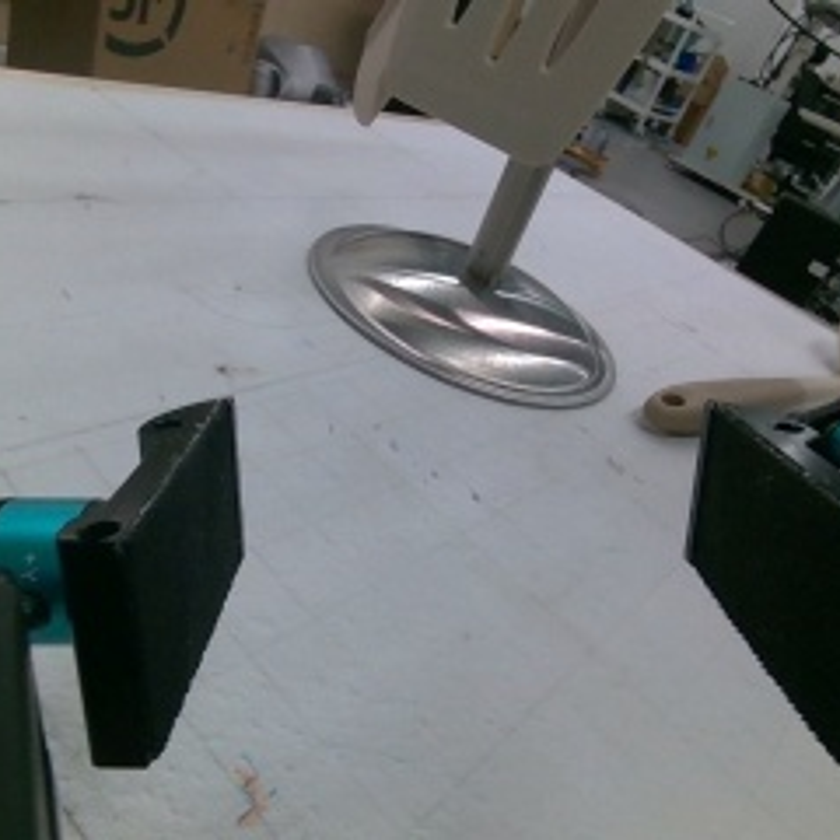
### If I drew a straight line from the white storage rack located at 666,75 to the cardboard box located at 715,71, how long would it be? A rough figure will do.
0.23 meters

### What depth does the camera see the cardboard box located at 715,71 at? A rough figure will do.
3.68 meters

